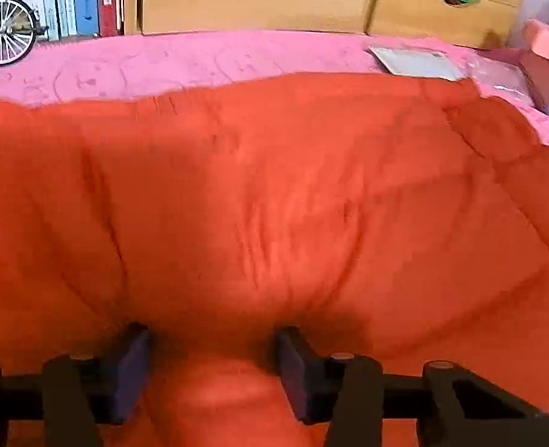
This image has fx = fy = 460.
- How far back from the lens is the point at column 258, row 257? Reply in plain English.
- Looks like 6.2 inches.
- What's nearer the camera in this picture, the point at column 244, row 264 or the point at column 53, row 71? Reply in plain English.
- The point at column 244, row 264 is closest.
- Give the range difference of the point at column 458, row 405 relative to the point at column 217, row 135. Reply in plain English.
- My estimate is -4.2 inches.
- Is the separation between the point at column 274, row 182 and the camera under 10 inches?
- Yes
